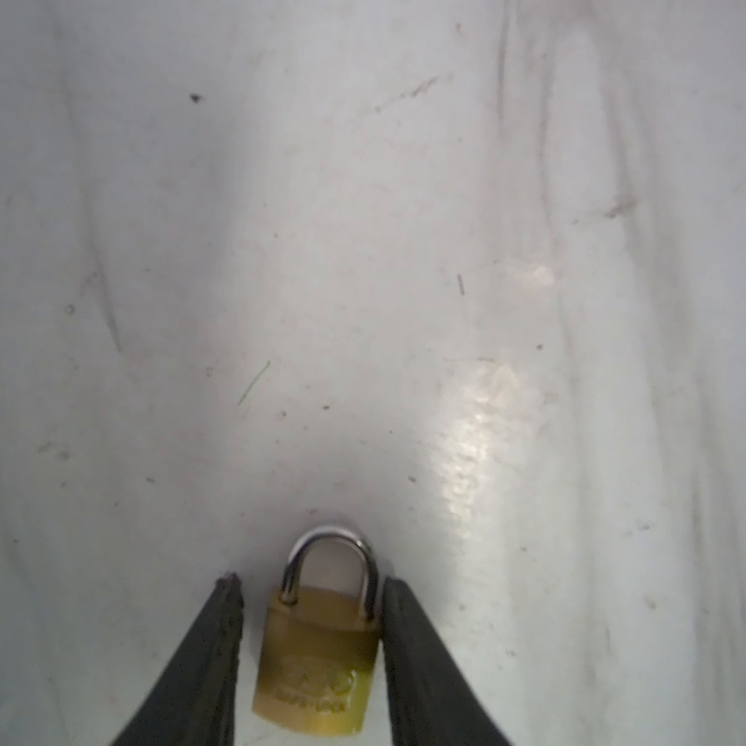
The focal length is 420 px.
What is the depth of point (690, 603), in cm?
9.4
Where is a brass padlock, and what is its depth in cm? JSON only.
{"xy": [321, 628], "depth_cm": 8.7}
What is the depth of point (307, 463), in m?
0.09
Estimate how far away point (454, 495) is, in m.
0.09
